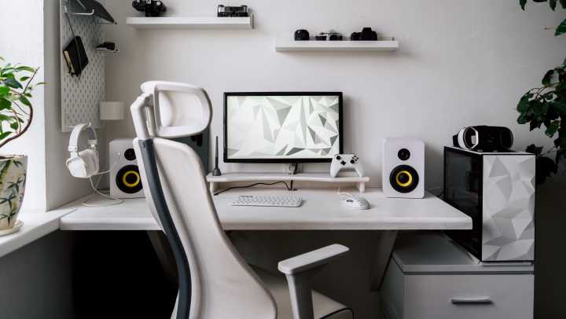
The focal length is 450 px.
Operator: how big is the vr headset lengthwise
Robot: 0.25 m
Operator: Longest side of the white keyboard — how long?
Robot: 0.29 m
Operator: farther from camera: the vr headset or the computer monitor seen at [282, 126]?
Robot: the computer monitor
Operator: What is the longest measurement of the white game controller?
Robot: 0.15 m
